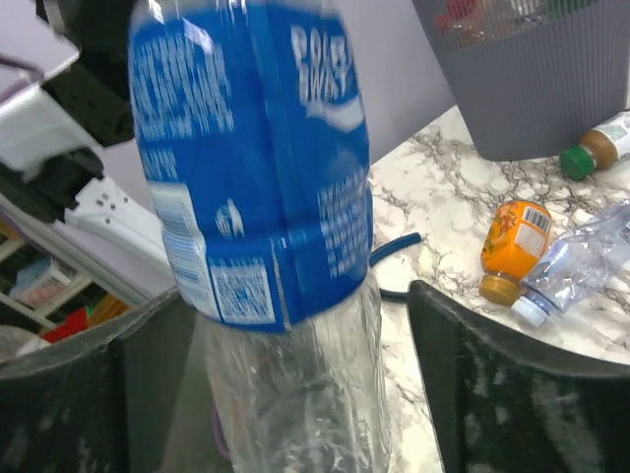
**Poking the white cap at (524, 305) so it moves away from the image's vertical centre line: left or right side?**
left

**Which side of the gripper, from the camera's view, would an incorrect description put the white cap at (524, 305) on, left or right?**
left

